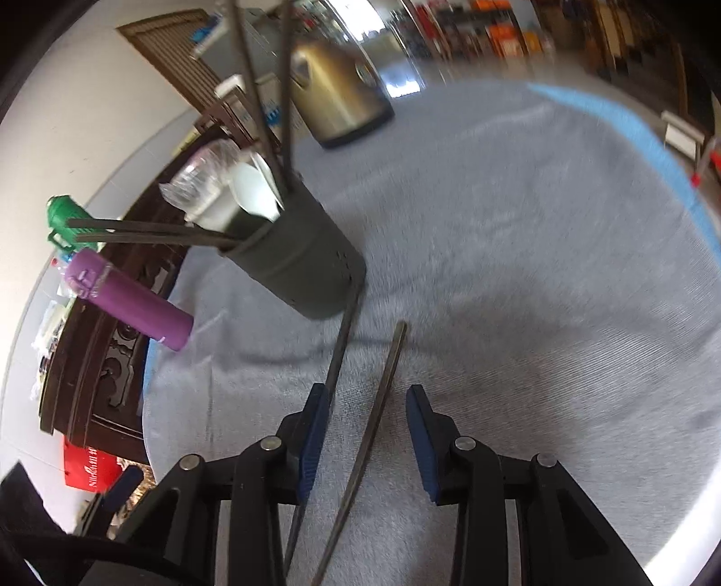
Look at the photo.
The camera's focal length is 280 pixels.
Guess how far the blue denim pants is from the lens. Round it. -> not in this picture
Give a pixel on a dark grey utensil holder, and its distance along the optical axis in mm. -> (298, 266), 183 millimeters
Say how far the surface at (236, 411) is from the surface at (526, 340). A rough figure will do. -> 250 millimeters
